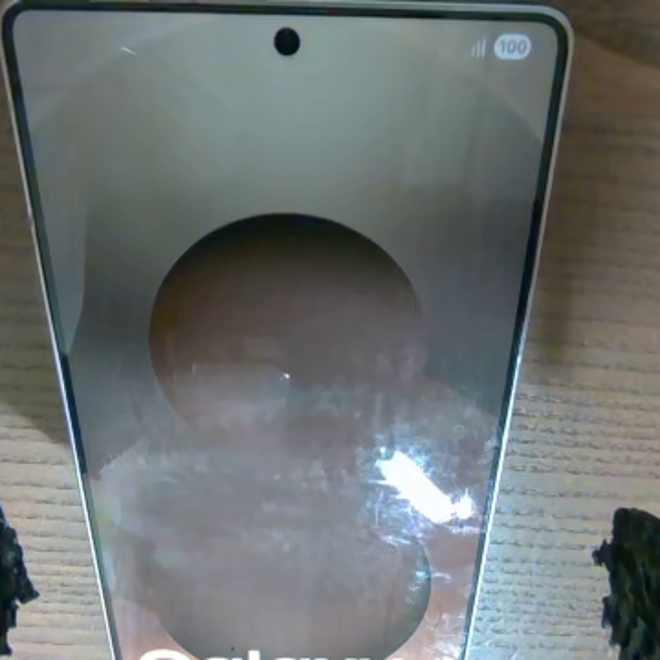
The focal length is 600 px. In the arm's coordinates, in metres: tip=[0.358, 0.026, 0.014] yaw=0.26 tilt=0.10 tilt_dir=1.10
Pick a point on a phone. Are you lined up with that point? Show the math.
Phone: at (286, 349)
Where the gripper would land: (318, 479)
Offset right in the image ≈ -0.005 m
Offset up in the image ≈ 0.027 m
Image right, in the arm's axes = (cos(yaw), sin(yaw)) = (cos(0.26), sin(0.26)) = (0.966, 0.257)
Image up, in the arm's axes = (-sin(yaw), cos(yaw)) = (-0.257, 0.966)
Move = offset right * image right + offset up * image up = -0.005 * (0.966, 0.257) + 0.027 * (-0.257, 0.966) = (-0.012, 0.025) m
New position = tip + move = (0.358, 0.026) + (-0.012, 0.025) = (0.346, 0.051) m
Length of the move = sqrt((-0.012)^2 + 0.025^2) = 0.028 m
Lined up (within 0.02 m)? 0.028 >= 0.02, so no
